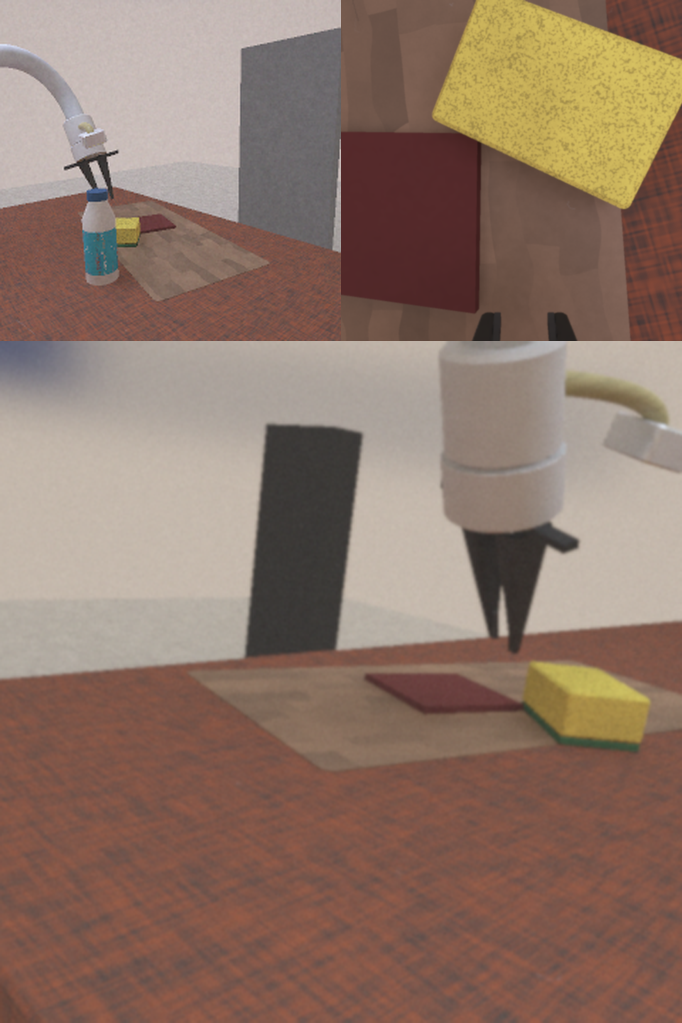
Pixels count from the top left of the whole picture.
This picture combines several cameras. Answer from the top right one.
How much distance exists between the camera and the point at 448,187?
19.8 cm

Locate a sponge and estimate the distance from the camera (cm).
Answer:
(562, 96), 14.8 cm

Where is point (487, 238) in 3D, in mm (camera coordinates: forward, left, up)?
(200, 12, -35)

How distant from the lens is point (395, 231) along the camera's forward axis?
8.17 inches

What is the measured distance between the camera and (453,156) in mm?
196

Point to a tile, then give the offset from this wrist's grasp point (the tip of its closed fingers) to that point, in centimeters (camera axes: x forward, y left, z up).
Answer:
[403,217], offset (7.3, 6.2, 2.5)

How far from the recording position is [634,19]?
0.176 meters

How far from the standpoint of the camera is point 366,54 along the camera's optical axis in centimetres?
21.2

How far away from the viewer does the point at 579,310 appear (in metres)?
0.190

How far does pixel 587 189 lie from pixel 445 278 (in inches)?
3.81

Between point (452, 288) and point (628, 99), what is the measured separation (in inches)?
5.07

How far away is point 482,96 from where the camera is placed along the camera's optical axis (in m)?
0.156

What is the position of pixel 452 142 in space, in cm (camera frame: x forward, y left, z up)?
(19.6, 3.0, 1.4)

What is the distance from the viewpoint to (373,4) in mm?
209

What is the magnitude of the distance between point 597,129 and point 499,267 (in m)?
0.094

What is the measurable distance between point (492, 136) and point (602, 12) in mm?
81
